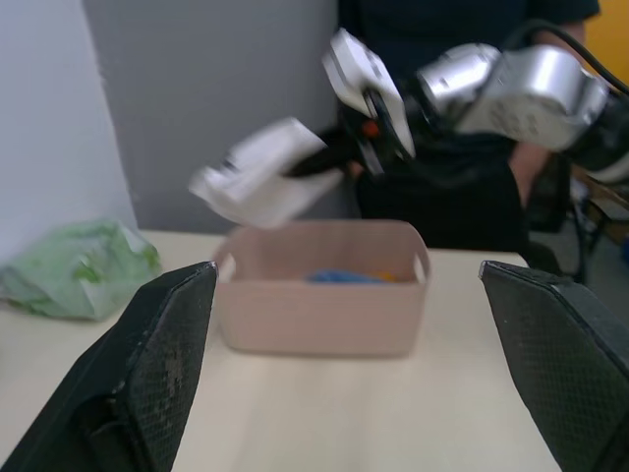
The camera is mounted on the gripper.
Question: Work out how far the point at (235, 331) is from the camera's viewpoint. Measure in centimetres. A rough figure will do. Answer in a sentence.
Answer: The depth is 43 centimetres.

Question: Is the point at (512, 88) less than 20 centimetres away from where the picture was taken? Yes or no?
Answer: No

Question: What's the distance to the point at (256, 173) from the camera position? Measure in centimetres. A rough figure will do. Tell me briefly.
Answer: Somewhere near 32 centimetres.

Question: Which is more close to camera, the point at (570, 357) or the point at (429, 351)? Tell me briefly.
Answer: The point at (570, 357), it seems.

Question: Identify the one closer to the camera: the point at (131, 273) or the point at (127, 179). Tell me briefly.
Answer: Looks like the point at (131, 273).

Question: Not the pixel distance, the real one: how far is the point at (512, 88) from the point at (131, 273)? Measure in centimetres. A rough figure will do. Answer in a sentence.
Answer: It's about 51 centimetres.

